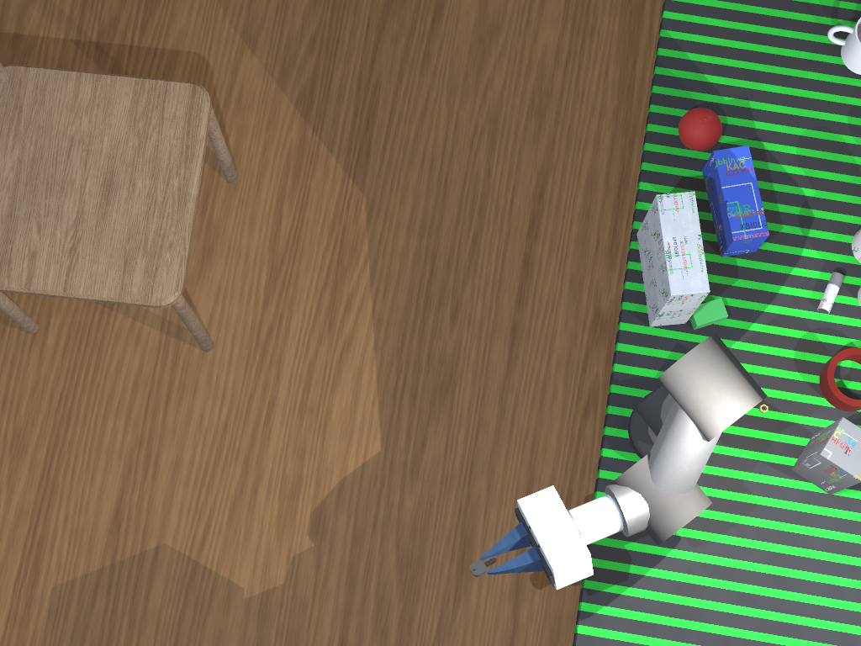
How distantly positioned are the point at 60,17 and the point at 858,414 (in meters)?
1.957

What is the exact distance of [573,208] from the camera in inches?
122.12

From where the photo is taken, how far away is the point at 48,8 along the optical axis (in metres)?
3.206

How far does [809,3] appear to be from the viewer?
2532mm

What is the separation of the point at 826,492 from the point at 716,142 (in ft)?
2.027

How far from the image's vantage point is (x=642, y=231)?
7.779ft

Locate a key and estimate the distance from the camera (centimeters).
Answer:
(481, 567), 201.6 centimeters

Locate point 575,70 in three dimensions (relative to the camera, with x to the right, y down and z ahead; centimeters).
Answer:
(32.6, -56.8, 317.8)

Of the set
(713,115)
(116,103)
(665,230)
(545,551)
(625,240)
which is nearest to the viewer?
(545,551)

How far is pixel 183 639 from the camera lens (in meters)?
2.881

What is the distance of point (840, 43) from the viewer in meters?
2.489

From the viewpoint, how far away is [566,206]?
3.103 meters

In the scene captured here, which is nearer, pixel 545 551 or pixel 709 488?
pixel 545 551

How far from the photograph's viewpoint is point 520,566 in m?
2.000

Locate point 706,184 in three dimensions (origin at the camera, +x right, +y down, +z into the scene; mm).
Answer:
(476, -239, 2440)

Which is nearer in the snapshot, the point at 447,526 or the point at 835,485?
the point at 835,485

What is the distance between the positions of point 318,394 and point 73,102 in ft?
2.590

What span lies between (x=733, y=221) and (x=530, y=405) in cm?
80.3

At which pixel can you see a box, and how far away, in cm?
(832,458), 216.4 cm
